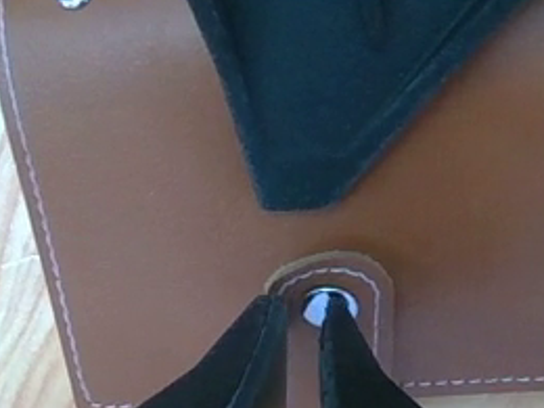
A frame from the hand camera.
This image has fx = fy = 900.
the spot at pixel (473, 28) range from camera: 11.4 centimetres.
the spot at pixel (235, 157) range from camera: 14.7 centimetres.
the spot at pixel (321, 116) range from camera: 12.8 centimetres.
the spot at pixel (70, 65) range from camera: 14.7 centimetres.
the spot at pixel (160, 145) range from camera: 14.8 centimetres.
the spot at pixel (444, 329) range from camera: 15.5 centimetres.
